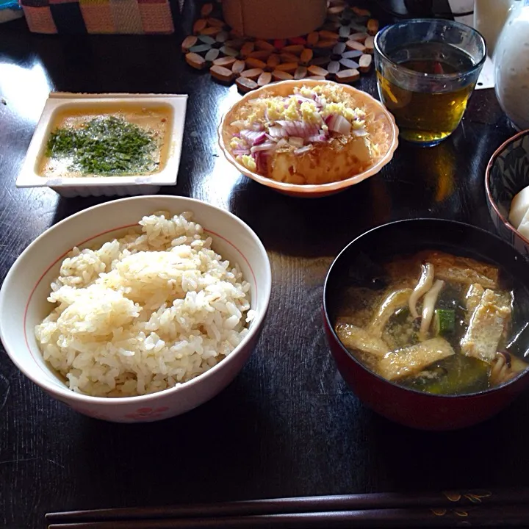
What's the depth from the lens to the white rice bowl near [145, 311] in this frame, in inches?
approx. 15.6 in
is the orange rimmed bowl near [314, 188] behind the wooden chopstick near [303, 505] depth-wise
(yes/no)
yes
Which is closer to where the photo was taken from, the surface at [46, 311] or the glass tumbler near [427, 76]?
the surface at [46, 311]
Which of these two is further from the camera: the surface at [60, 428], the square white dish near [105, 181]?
the square white dish near [105, 181]
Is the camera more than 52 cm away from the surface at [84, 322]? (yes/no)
no
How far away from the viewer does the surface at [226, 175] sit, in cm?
approx. 53.4 cm
